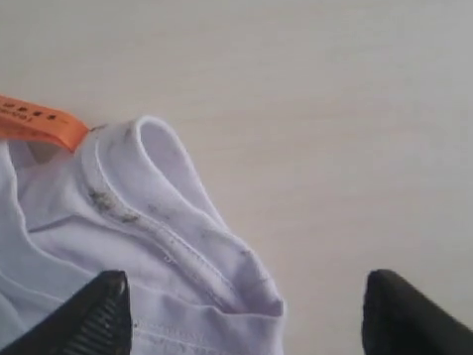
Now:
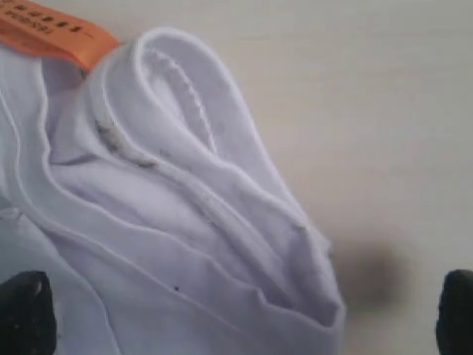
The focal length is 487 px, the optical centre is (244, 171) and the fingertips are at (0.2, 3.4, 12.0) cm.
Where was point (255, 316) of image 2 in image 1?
[212, 327]
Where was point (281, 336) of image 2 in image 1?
[238, 337]
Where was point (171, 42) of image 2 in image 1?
[150, 125]
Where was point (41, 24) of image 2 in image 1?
[19, 113]
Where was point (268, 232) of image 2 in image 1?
[219, 261]
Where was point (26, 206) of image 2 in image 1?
out of view
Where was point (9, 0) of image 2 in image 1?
out of view
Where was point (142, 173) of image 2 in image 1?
[117, 227]
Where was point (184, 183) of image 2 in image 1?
[156, 231]
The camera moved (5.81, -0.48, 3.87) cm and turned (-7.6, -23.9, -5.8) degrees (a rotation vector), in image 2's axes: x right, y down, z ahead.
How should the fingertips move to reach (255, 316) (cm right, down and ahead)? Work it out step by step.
Same point in image 1: (212, 327)
Lens distortion: small
With the camera's turn undone = (212, 327) rotated by (7.6, 23.9, 5.8) degrees = (407, 271)
Shift in x = 407 - 255 = 152 px
Pixels from centre = 407 - 244 = 163 px
Depth = (focal length × move right - pixels from centre × move ahead) / shift = (487 × 5.81 - 163 × 3.87) / 152 = (2829.47 - 630.81) / 152 = 2198.66 / 152 = 14.5 cm
Right of the camera = (x - centre x) × depth / focal length = (255 - 244) × 14.5 / 487 = 0.3 cm
Down from the camera = (y - centre y) × depth / focal length = (316 - 171) × 14.5 / 487 = 4.3 cm
From the fingertips = (right, down, depth) - fingertips = (0.3, 4.3, 14.5) - (0.2, 3.4, 12.0) = (0.1, 0.9, 2.5) cm
Is that point where the fingertips would close? no
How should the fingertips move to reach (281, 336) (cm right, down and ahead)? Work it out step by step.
Same point in image 1: (238, 337)
Lens distortion: small
With the camera's turn undone = (238, 337) rotated by (7.6, 23.9, 5.8) degrees = (434, 286)
Shift in x = 434 - 281 = 153 px
Pixels from centre = 434 - 244 = 190 px
Depth = (focal length × move right - pixels from centre × move ahead) / shift = (487 × 5.81 - 190 × 3.87) / 153 = (2829.47 - 735.3) / 153 = 2094.17 / 153 = 13.7 cm
Right of the camera = (x - centre x) × depth / focal length = (281 - 244) × 13.7 / 487 = 1.0 cm
Down from the camera = (y - centre y) × depth / focal length = (336 - 171) × 13.7 / 487 = 4.6 cm
From the fingertips = (right, down, depth) - fingertips = (1.0, 4.6, 13.7) - (0.2, 3.4, 12.0) = (0.8, 1.2, 1.7) cm
Is that point where the fingertips would close? maybe
